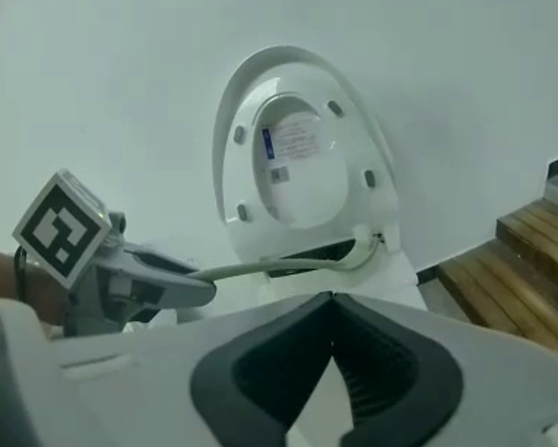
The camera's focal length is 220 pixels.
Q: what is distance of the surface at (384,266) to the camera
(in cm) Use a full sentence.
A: From the viewpoint of this photo, the surface at (384,266) is 49.4cm away.
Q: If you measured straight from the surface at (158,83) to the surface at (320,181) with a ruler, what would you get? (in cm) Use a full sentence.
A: The real-world distance between the surface at (158,83) and the surface at (320,181) is approximately 54.4cm.
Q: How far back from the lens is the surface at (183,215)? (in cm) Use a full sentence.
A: Seen from the camera, the surface at (183,215) lies at a depth of 73.7cm.
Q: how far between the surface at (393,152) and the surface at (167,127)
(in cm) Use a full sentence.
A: The surface at (393,152) and the surface at (167,127) sit about 68.3cm from each other.
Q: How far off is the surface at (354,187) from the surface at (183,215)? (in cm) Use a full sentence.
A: The surface at (354,187) lies at a distance from the surface at (183,215) of about 56.0cm.
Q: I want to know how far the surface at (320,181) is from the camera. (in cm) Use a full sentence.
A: The distance from the camera to the surface at (320,181) is 52.1cm.
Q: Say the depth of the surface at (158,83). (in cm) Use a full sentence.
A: Along the camera's viewing axis, the surface at (158,83) is 55.1cm out.
